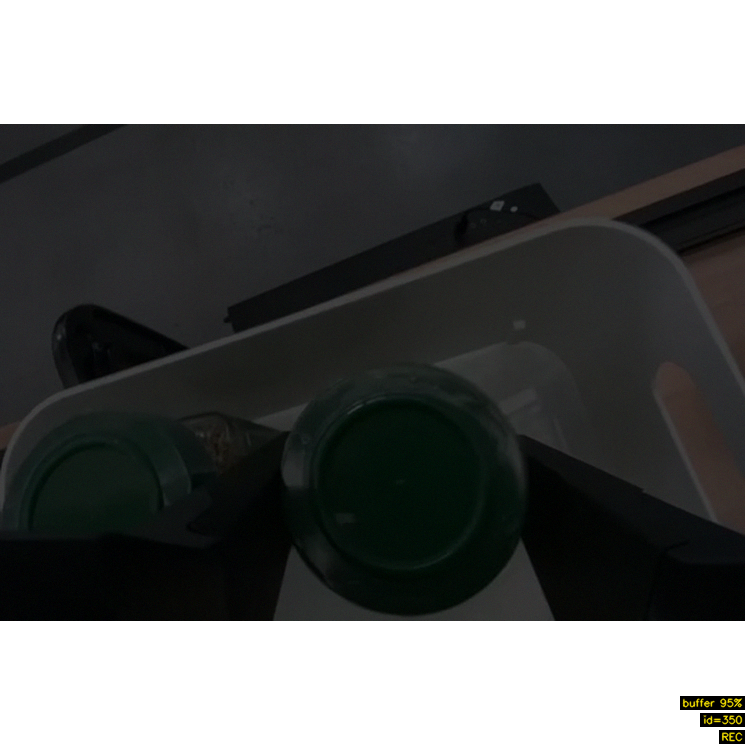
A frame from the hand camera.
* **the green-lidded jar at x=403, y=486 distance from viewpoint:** 0.077 m
